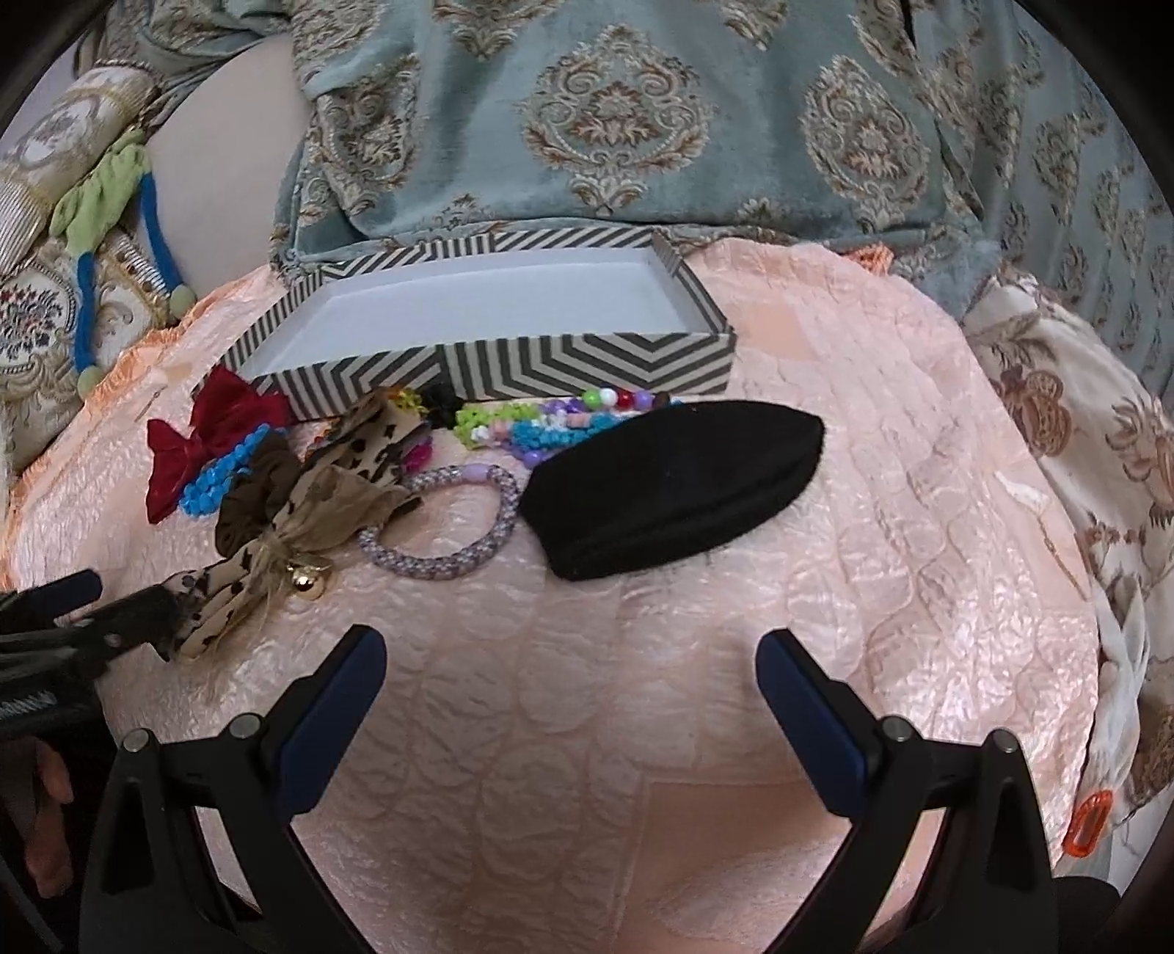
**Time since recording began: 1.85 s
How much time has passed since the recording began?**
1.85 s

**Need depth of the teal patterned fabric at (624, 118) from the camera. Report lengths in inches. Answer in a sentence.**
The scene depth at the teal patterned fabric at (624, 118) is 13.9 in.

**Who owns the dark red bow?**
The photo can't tell us that.

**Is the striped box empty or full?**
It looks empty.

**4 in wide hole, the black pouch at (676, 489) pass or not**
yes

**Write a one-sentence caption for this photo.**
Hair accessories, beaded jewellery and a black cloth item lie on a shiny pink quilted cover in front of a striped tray.

